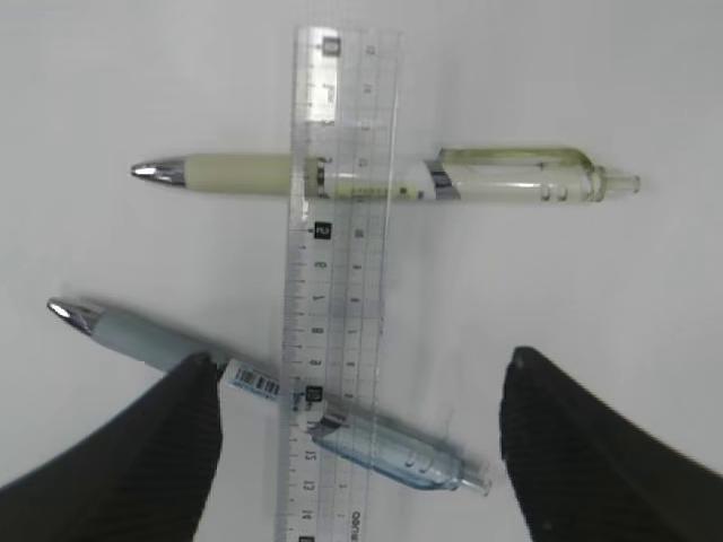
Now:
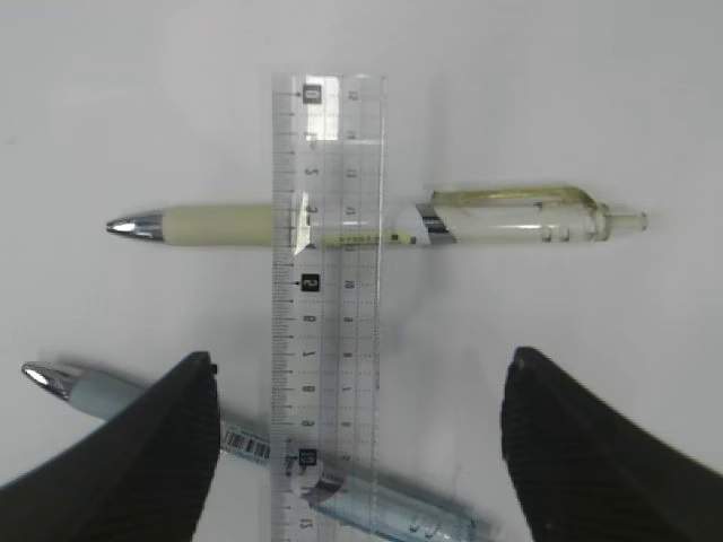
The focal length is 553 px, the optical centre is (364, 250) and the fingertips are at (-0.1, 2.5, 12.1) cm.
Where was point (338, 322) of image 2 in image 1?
[347, 269]
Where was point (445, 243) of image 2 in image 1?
[450, 198]
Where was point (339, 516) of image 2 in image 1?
[340, 450]
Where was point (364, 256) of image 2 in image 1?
[374, 208]
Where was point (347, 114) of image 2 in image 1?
[364, 68]
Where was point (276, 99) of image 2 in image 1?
[297, 50]
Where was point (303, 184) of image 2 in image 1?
[319, 135]
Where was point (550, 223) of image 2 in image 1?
[550, 182]
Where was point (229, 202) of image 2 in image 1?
[248, 151]
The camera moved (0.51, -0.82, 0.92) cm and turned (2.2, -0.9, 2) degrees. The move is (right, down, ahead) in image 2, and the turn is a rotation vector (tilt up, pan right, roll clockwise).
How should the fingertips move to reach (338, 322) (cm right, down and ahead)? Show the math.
Match in image 1: (347, 269)
Lens distortion: small
Without the rotation = (347, 269) rotated by (-2.2, 0.9, -2) degrees = (357, 291)
Disparity in y = 291 - 322 = -31 px
Pixels from centre = 291 - 250 = 41 px
Depth = (focal length × move down - pixels from centre × move ahead) / disparity = (553 × (-0.82) - 41 × 0.92) / (-31) = (-453.46 - 37.72) / (-31) = -491.18 / (-31) = 15.8 cm
Right of the camera = (x - centre x) × depth / focal length = (338 - 364) × 15.8 / 553 = -0.7 cm
Down from the camera = (y - centre y) × depth / focal length = (322 - 250) × 15.8 / 553 = 2.1 cm
From the fingertips = (right, down, depth) - fingertips = (-0.7, 2.1, 15.8) - (-0.1, 2.5, 12.1) = (-0.6, -0.4, 3.7) cm
Between the fingers? no
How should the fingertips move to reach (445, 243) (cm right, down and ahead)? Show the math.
Match in image 1: (450, 198)
Lens distortion: small
Without the rotation = (450, 198) rotated by (-2.2, 0.9, -2) degrees = (457, 216)
Disparity in y = 216 - 243 = -27 px
Pixels from centre = 216 - 250 = -34 px
Depth = (focal length × move down - pixels from centre × move ahead) / disparity = (553 × (-0.82) - (-34) × 0.92) / (-27) = (-453.46 - (-31.28)) / (-27) = -422.18 / (-27) = 15.6 cm
Right of the camera = (x - centre x) × depth / focal length = (445 - 364) × 15.6 / 553 = 2.3 cm
Down from the camera = (y - centre y) × depth / focal length = (243 - 250) × 15.6 / 553 = -0.2 cm
From the fingertips = (right, down, depth) - fingertips = (2.3, -0.2, 15.6) - (-0.1, 2.5, 12.1) = (2.4, -2.7, 3.5) cm
Between the fingers? no
